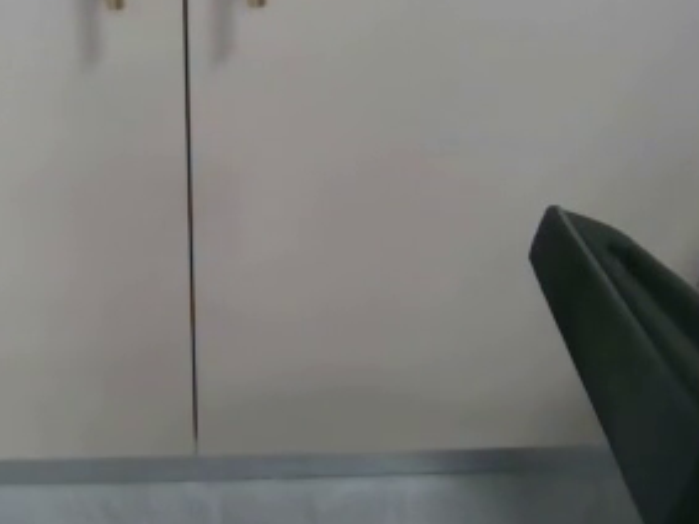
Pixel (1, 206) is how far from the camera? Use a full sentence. The range from the camera to pixel (1, 206) is 524 millimetres.
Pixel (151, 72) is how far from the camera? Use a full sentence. The range from the camera to pixel (151, 72) is 484 millimetres.
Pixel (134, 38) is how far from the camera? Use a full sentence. The range from the camera to pixel (134, 38) is 467 millimetres.
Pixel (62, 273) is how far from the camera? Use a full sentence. The range from the camera to pixel (62, 273) is 574 millimetres.
